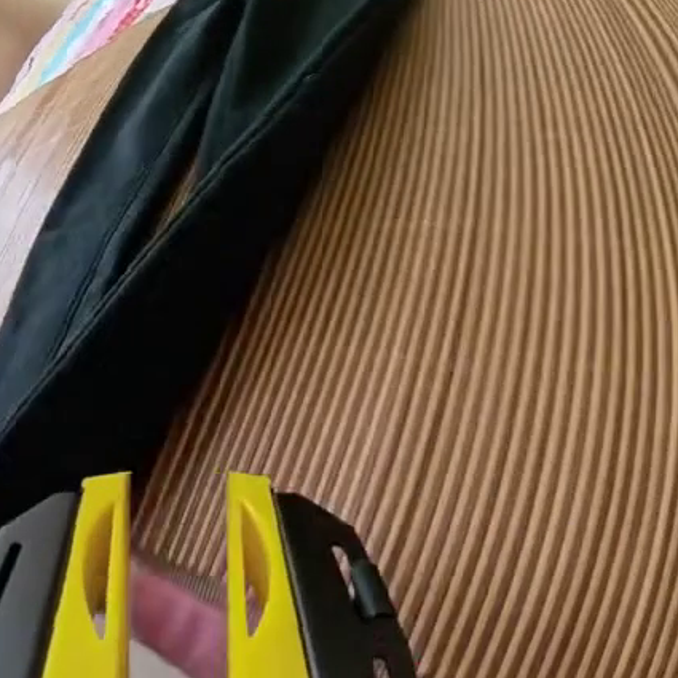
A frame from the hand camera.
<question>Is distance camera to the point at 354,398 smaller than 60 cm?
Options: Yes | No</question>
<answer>Yes</answer>
